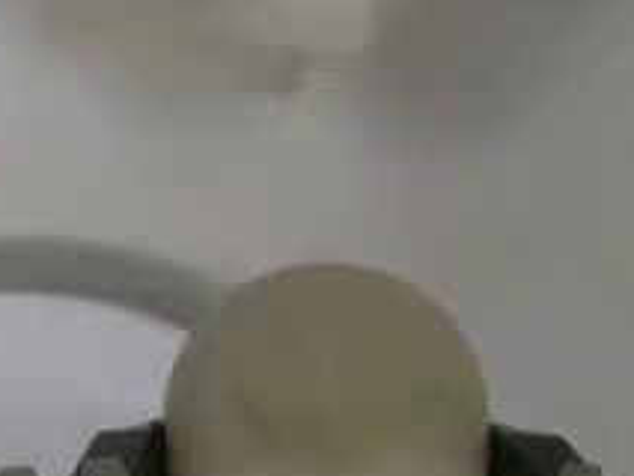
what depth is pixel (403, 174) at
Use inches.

17.5 inches

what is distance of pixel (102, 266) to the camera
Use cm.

41.4 centimeters

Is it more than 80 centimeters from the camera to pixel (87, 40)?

No

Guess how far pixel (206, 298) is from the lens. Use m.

0.421 meters

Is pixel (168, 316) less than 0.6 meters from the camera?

Yes

